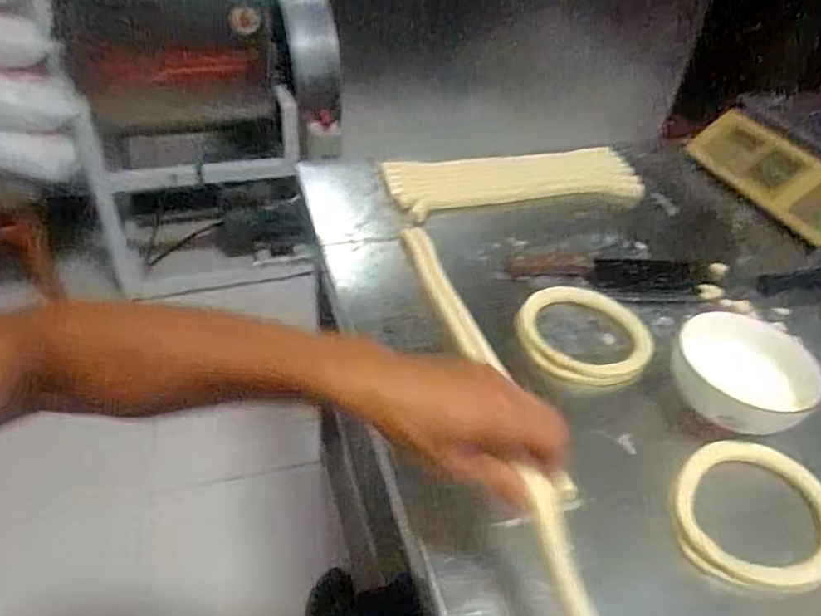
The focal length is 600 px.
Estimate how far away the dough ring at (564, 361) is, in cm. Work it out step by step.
Endpoints: (516, 335), (653, 336)
Actual span ≈ 16.4 cm
Apparent span = √((653 - 516)² + (336 - 335)²) = 137 px
Depth = focal length × actual span / apparent span = 600 × 16.4 / 137 = 71.8 cm
